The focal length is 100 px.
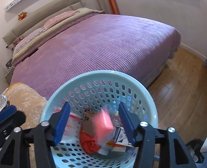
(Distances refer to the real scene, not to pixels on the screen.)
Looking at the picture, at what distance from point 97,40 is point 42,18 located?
1.618 metres

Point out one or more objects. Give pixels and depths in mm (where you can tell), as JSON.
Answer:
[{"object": "orange crumpled bag", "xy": [88, 142], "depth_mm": 296}, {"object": "pink packet", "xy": [103, 122]}, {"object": "brown cardboard scrap", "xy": [88, 116], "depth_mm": 304}, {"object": "wood floor", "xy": [181, 88]}, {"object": "small white box", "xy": [121, 137]}]

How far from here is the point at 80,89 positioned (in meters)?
0.284

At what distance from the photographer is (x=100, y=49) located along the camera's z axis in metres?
0.639

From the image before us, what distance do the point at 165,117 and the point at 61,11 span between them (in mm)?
2384

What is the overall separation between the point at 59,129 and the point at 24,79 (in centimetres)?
94.2

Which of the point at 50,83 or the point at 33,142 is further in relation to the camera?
the point at 50,83

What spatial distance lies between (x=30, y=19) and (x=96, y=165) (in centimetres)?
227.4

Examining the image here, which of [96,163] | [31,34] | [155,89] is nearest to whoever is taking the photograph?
[96,163]

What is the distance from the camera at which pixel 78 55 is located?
2.192 ft

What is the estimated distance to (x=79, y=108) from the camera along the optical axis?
1.039 feet

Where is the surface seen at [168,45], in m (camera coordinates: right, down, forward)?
(0.549, -0.308, 0.662)

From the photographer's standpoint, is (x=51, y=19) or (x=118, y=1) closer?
(x=51, y=19)

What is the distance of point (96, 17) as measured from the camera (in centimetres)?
128.4

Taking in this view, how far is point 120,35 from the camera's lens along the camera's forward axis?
707 millimetres

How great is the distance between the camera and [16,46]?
3.791ft

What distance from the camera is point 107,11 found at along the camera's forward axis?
184.9 cm

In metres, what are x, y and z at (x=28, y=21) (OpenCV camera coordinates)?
(-1.424, -1.220, 1.251)
